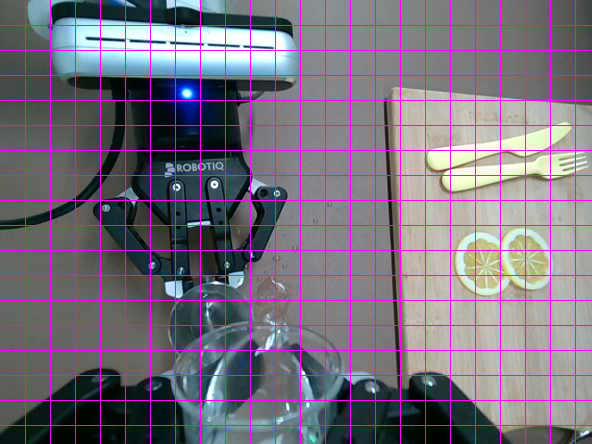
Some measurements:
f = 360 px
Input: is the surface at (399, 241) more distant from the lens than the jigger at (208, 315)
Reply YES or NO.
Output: YES
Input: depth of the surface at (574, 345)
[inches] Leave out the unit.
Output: 13.1
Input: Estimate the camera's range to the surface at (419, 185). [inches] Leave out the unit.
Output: 13.8
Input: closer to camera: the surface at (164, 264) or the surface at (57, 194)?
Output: surface at (164, 264)
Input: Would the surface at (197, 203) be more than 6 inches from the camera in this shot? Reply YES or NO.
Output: YES
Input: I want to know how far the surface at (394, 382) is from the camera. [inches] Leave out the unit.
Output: 12.7
